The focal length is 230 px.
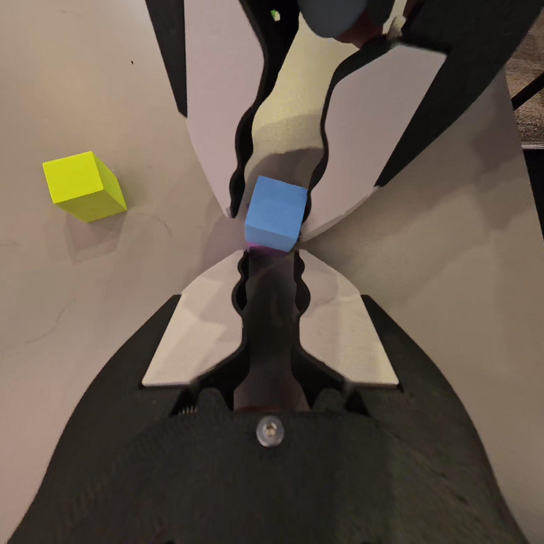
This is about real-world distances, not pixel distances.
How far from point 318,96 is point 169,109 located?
11.3 cm

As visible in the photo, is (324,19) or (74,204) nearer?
(324,19)

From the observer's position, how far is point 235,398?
0.435ft

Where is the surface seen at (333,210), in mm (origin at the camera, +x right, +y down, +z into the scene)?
(29, -28, 105)

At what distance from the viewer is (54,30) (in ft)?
0.549

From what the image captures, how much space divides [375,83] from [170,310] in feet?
0.323

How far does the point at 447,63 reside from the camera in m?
0.060

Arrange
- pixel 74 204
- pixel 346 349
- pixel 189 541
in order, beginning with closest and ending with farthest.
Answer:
pixel 189 541 → pixel 346 349 → pixel 74 204

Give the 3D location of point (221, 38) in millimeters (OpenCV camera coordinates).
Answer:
(-15, -70, 68)

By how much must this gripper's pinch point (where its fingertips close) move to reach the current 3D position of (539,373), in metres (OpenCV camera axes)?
(0.178, 0.078, 0.009)

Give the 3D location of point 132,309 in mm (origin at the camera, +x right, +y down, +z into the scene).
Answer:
(-84, 23, 137)

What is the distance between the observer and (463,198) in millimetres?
173

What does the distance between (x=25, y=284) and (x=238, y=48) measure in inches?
6.57

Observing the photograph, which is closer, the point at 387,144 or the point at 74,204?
the point at 387,144

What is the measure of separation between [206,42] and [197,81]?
0.011 m

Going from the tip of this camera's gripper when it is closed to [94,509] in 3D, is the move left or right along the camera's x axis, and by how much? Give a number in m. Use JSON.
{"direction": "left", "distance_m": 0.030}

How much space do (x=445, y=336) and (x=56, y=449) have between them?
191mm

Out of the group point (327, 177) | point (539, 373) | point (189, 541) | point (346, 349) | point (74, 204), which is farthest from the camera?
point (539, 373)

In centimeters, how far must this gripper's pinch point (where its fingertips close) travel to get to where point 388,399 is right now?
9.9

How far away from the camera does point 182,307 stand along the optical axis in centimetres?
8.6

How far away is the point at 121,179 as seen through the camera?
0.496 feet

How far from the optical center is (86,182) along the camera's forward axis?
123 mm

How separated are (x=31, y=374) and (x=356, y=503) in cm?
17.0

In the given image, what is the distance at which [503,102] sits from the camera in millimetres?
195

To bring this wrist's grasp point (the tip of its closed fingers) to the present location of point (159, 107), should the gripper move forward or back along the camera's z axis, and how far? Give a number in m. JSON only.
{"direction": "forward", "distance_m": 0.021}

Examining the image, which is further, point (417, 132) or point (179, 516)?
point (417, 132)

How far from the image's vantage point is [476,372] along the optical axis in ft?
0.487
